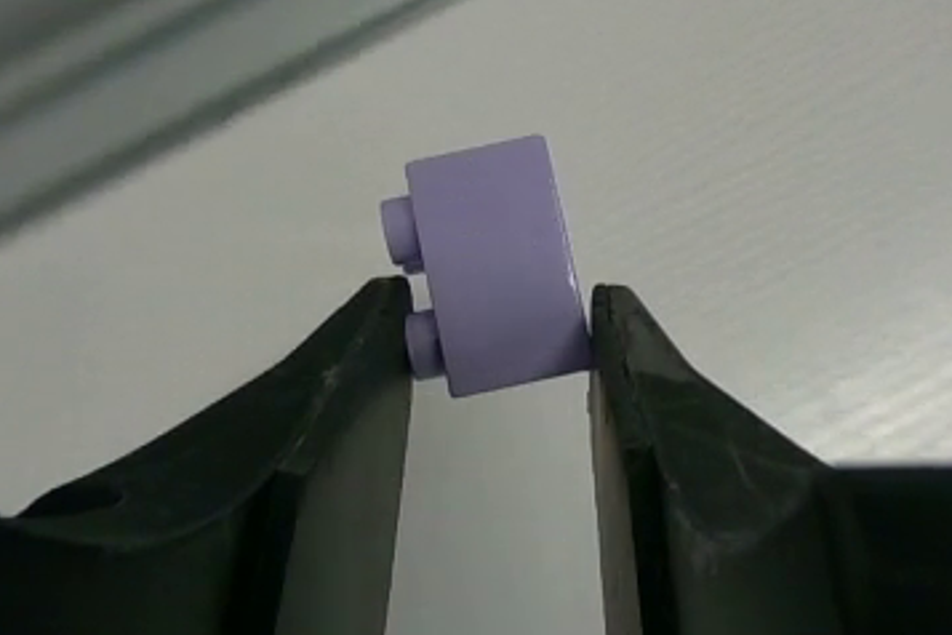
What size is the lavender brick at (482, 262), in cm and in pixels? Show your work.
Actual span ≈ 3.1 cm
Edge pixels: (459, 153), (509, 388)
Apparent span = √((509 − 459)² + (388 − 153)²) = 240 px
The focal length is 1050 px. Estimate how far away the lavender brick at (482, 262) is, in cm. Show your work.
Depth = focal length × actual span / apparent span = 1050 × 3.1 / 240 = 13.6 cm
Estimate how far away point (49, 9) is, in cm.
29.7
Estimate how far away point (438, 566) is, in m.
0.235
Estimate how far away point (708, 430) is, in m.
0.091
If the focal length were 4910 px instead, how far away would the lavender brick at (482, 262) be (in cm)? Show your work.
Depth = focal length × actual span / apparent span = 4910 × 3.1 / 240 = 63.4 cm
